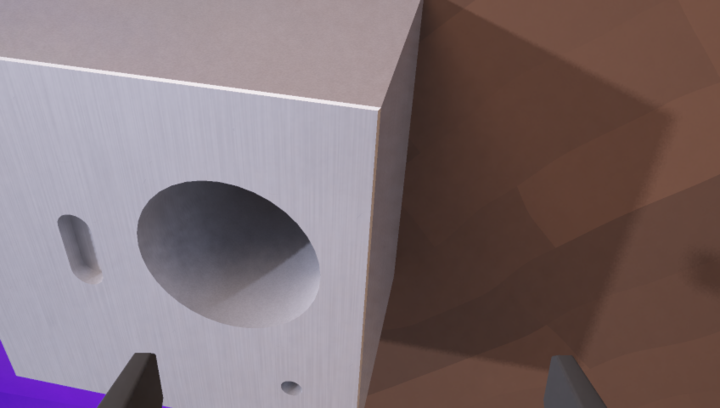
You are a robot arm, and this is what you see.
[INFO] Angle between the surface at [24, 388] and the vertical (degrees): 90°
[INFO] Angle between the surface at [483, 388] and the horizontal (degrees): 0°
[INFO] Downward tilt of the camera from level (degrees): 53°
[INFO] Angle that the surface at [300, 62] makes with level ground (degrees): 90°
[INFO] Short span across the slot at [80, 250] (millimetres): 9 mm
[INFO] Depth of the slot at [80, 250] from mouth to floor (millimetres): 5 mm
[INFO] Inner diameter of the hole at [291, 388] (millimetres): 7 mm
